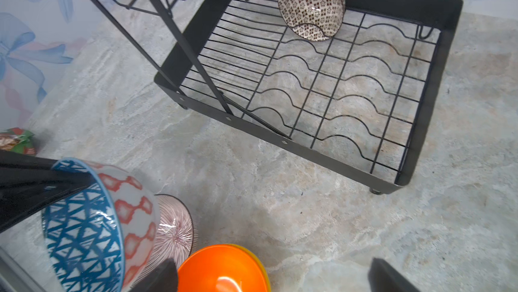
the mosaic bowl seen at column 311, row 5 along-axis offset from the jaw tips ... 38.4 cm
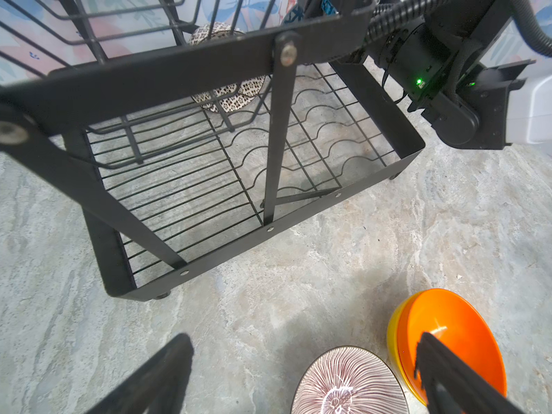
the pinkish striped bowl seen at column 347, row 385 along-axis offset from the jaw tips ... 8.6 cm
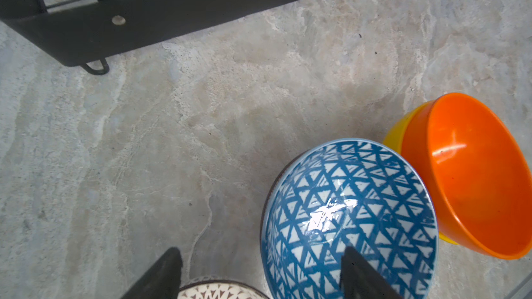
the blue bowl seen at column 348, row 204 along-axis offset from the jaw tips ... 7.3 cm
